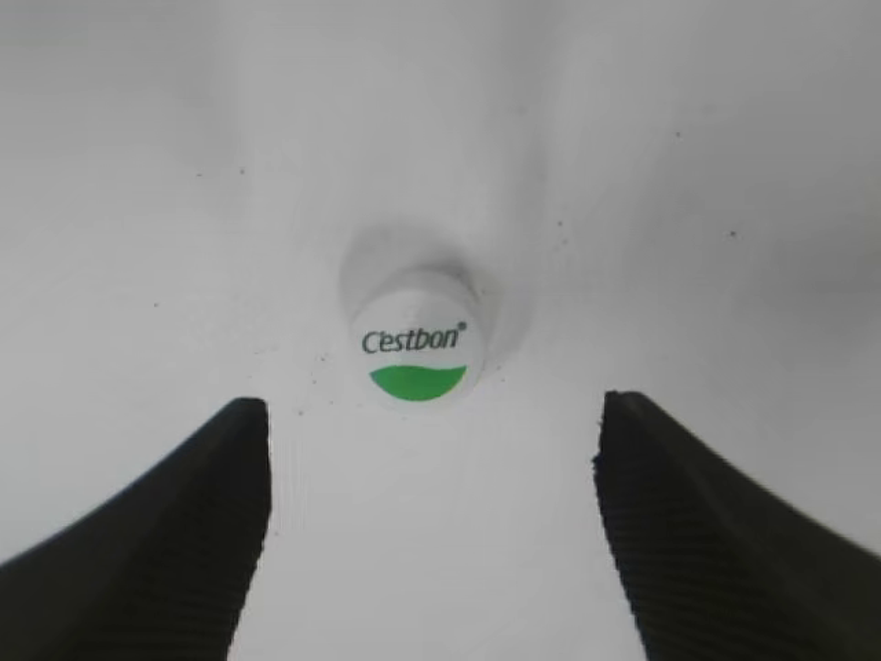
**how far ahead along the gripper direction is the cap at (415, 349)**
1.6 cm or so.

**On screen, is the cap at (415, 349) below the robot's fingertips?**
No.

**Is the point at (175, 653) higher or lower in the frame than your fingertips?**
In the frame, the point at (175, 653) appears lower than the fingertips.

